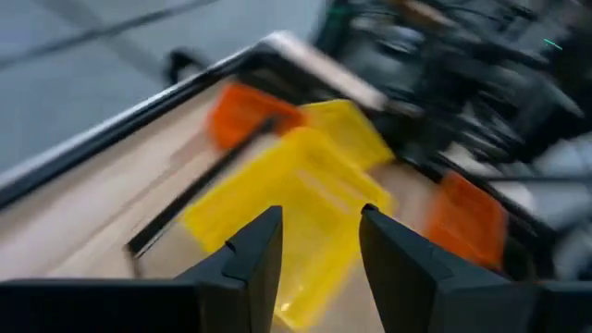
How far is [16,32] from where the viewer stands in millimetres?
1683

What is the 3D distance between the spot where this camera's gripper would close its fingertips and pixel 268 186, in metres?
0.169

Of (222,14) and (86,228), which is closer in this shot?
(86,228)

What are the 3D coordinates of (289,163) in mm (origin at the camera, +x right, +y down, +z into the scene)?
(-9, -6, 286)

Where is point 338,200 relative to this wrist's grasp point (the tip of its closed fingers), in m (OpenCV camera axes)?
(0.030, 0.012, 0.189)

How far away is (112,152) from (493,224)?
0.640 metres

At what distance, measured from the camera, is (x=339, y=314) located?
0.399 metres

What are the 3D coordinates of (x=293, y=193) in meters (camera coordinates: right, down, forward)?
(-0.004, 0.024, 0.297)

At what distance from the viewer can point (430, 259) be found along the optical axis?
2.65 inches

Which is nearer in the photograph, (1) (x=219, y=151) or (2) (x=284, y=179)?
(2) (x=284, y=179)

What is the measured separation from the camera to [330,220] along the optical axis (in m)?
0.305

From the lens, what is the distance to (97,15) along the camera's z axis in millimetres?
1987

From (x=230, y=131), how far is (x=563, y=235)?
2.130 ft

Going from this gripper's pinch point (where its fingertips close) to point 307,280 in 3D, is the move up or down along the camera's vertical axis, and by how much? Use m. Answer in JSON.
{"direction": "down", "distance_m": 0.081}

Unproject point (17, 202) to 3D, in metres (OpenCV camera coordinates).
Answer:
(-0.342, 0.040, 0.361)

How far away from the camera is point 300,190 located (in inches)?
11.82

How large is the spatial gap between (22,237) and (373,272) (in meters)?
0.426

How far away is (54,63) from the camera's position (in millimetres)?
1640

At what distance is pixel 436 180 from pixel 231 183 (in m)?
0.514

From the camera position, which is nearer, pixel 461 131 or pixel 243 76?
pixel 461 131

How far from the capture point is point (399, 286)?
0.073m

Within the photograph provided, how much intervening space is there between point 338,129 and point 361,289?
283 millimetres

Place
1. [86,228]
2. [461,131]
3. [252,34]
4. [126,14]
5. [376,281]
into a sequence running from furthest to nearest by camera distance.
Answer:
[252,34]
[126,14]
[461,131]
[86,228]
[376,281]

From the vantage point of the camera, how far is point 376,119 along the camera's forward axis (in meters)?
0.667

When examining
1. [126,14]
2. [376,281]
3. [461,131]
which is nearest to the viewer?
[376,281]

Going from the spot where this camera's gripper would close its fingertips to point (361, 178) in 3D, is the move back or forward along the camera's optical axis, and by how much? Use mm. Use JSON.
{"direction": "forward", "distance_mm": 169}

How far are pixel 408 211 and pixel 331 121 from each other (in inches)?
8.70
